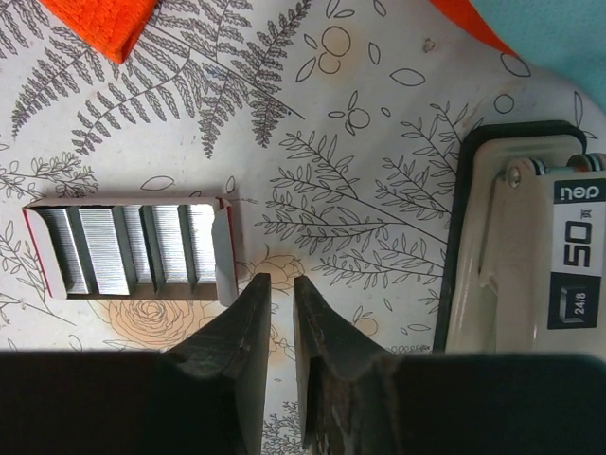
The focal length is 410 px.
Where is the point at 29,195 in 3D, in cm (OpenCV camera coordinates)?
(-10.0, -1.2, 14.5)

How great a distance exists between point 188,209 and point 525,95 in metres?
0.12

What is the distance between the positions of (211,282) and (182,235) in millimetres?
23

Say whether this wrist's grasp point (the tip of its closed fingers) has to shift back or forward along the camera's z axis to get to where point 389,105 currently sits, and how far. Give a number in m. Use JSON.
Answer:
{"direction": "back", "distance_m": 0.018}

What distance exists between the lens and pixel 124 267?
0.15m

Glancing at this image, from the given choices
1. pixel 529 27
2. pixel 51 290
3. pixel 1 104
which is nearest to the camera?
pixel 529 27

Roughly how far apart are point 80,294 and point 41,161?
51 millimetres

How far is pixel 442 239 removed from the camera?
0.15m

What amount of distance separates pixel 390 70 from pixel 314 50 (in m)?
0.02

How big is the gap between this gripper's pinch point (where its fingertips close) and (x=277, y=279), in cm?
1.2

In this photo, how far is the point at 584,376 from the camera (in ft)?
0.11

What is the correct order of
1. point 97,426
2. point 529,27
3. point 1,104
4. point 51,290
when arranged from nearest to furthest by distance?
1. point 97,426
2. point 529,27
3. point 1,104
4. point 51,290

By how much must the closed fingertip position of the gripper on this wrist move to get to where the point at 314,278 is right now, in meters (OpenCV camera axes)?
(0.013, 0.000, 0.011)

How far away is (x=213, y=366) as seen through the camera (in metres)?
0.07

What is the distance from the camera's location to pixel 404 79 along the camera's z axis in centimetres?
12.7

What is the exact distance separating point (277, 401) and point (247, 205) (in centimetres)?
10.1

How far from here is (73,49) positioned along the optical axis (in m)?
0.12

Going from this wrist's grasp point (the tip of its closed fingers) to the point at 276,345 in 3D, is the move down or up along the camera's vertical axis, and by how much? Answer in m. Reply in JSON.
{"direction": "down", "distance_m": 0.031}

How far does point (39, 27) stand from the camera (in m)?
0.12

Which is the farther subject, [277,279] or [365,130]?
[277,279]

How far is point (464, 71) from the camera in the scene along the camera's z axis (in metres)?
0.13

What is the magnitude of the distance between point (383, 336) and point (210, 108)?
11.3cm

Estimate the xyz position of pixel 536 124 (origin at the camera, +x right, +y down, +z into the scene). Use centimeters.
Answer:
(7.3, -3.2, 13.1)

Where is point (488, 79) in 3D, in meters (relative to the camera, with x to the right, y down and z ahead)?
(0.056, -0.045, 0.127)

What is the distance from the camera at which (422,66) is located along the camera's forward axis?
126 millimetres

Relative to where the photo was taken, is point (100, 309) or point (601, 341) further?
point (100, 309)

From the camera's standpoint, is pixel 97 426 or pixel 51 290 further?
pixel 51 290
